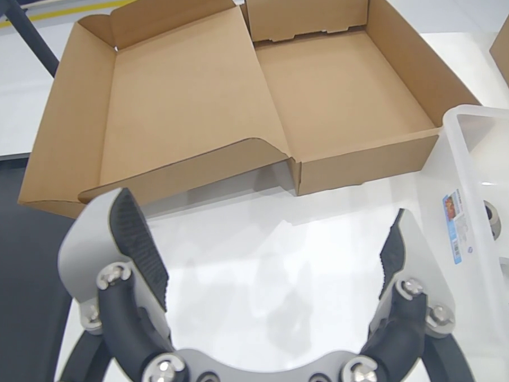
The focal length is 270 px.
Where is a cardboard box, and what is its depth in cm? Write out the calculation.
Pixel: (164, 101)
Opposite edges: (46, 104), (445, 65)
Apparent span = √((445 − 46)² + (104 − 65)²) = 401 px
Real span ≈ 43.9 cm
Distance = focal length × real span / apparent span = 270 × 43.9 / 401 = 29.6 cm
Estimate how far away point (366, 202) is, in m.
0.29
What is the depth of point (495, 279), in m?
0.17
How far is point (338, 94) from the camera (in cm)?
36.6
